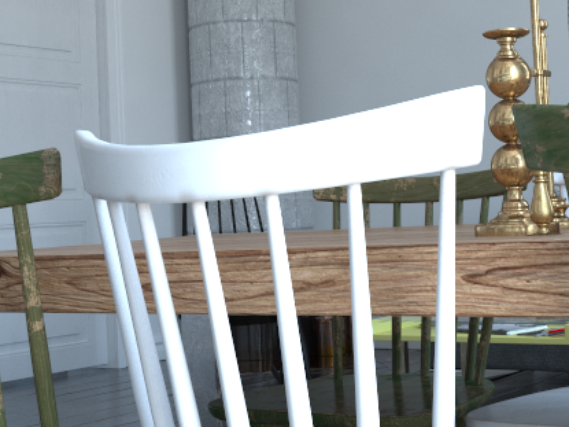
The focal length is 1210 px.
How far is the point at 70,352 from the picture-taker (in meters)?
6.26

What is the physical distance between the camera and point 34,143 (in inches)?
240

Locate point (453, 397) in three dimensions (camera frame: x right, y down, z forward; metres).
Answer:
(0.14, 0.15, 0.98)

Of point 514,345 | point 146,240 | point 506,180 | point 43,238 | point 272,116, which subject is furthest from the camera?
point 272,116

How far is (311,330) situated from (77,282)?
5346 millimetres

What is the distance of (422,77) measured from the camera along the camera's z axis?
21.3 feet

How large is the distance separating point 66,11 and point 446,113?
5.59 m

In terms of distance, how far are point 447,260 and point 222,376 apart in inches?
8.6

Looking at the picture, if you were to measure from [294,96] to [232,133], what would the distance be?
435 mm

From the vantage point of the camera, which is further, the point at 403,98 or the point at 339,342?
the point at 403,98

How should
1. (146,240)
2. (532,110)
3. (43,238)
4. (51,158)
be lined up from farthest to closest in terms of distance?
1. (43,238)
2. (51,158)
3. (146,240)
4. (532,110)

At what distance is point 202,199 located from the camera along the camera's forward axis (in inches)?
39.3

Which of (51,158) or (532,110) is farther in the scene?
(51,158)

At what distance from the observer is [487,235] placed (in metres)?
1.41

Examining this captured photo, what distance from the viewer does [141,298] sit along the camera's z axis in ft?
3.69

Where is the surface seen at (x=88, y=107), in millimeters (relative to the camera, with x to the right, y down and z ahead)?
(-1031, -560, 6401)

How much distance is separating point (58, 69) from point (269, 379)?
1953mm

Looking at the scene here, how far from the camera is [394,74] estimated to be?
6.60 meters

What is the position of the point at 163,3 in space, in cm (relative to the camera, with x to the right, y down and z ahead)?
(-68, -119, 682)

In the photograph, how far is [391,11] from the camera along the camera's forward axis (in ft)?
21.7

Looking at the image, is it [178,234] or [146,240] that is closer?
[146,240]

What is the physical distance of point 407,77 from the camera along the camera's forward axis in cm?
655

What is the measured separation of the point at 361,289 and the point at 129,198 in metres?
0.23
